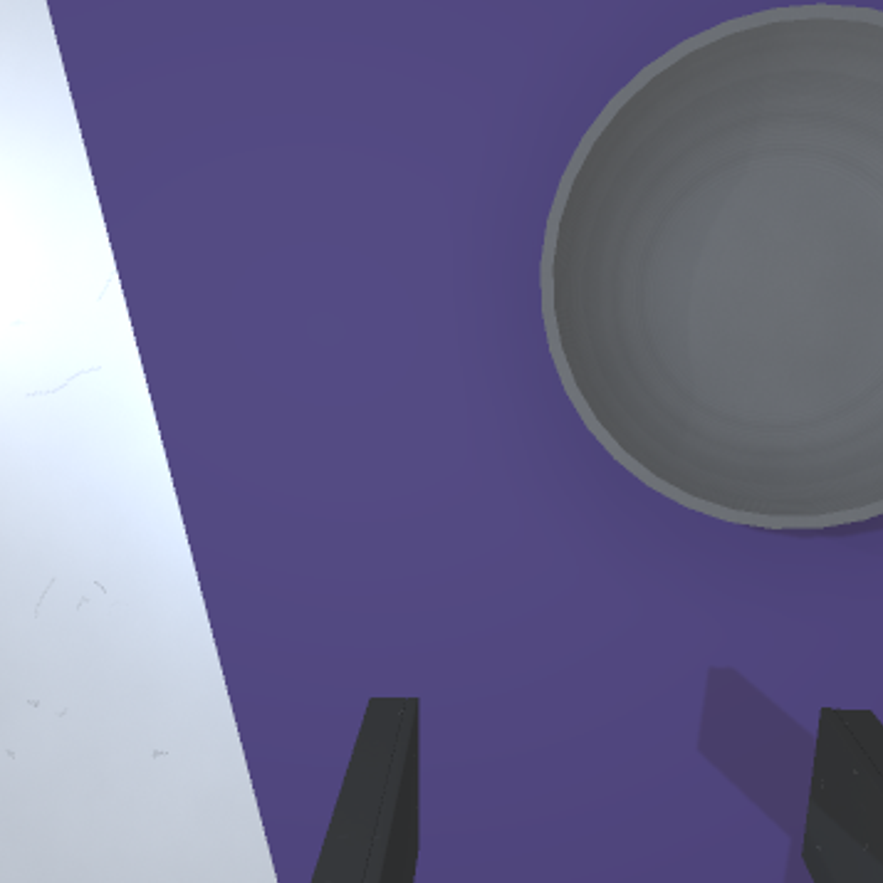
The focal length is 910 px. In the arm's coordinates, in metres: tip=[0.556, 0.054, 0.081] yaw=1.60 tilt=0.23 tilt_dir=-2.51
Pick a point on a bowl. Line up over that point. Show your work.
Bowl: at (807, 265)
Spot straight below the gripper: (619, 588)
Gap right in the picture ≈ 0.044 m
Gap up in the picture ≈ 0.086 m
Picture right, in the arm's axes = (cos(yaw), sin(yaw)) = (cos(1.60), sin(1.60)) = (-0.029, 1.000)
Picture up, in the arm's axes = (-sin(yaw), cos(yaw)) = (-1.000, -0.029)
Move = gap right * picture right + gap up * picture up = 0.044 * (-0.029, 1.000) + 0.086 * (-1.000, -0.029) = (-0.087, 0.042) m
Target = tip + move = (0.556, 0.054) + (-0.087, 0.042) = (0.469, 0.096) m
Distance to move = sqrt((-0.087)^2 + 0.042^2) = 0.097 m
Lined up to begin with (within 0.02 m)? 0.097 >= 0.02, so no
